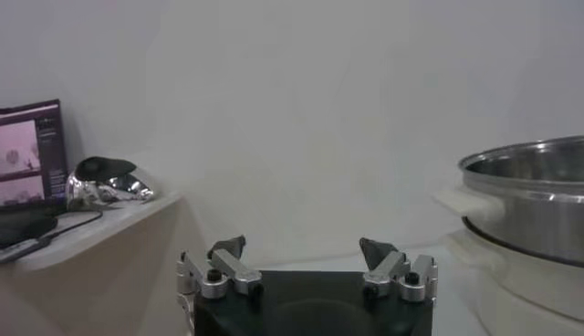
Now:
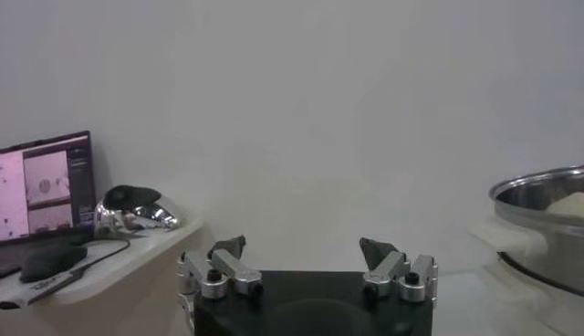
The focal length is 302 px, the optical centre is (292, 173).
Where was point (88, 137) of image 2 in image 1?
[58, 106]
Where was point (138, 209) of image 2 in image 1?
[112, 181]
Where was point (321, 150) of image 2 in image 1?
[300, 123]
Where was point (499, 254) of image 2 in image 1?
[462, 219]
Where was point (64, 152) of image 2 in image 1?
[32, 122]
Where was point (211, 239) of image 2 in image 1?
[188, 212]
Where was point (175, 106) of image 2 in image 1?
[151, 75]
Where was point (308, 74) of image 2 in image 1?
[288, 45]
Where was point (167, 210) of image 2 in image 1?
[142, 182]
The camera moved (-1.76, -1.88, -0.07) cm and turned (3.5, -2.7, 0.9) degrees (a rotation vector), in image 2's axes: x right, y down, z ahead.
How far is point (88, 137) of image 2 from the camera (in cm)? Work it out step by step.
Same point in image 1: (58, 106)
Lens distortion: small
Corrected for the turn = (58, 106) rotated by (-3.5, 2.7, -0.9) degrees = (82, 130)
Disparity in y = 130 - 137 = -7 px, too small to triangulate
Estimated depth: about 79.0 cm
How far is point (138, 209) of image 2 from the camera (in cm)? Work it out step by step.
Same point in image 1: (112, 181)
Lens distortion: small
Corrected for the turn = (112, 181) rotated by (-3.5, 2.7, -0.9) degrees = (130, 202)
Disparity in x = 130 - 138 = -8 px, too small to triangulate
Estimated depth: about 70.2 cm
